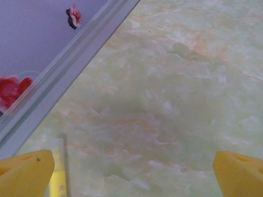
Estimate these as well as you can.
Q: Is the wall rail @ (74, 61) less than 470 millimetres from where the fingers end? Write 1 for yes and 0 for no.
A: 1
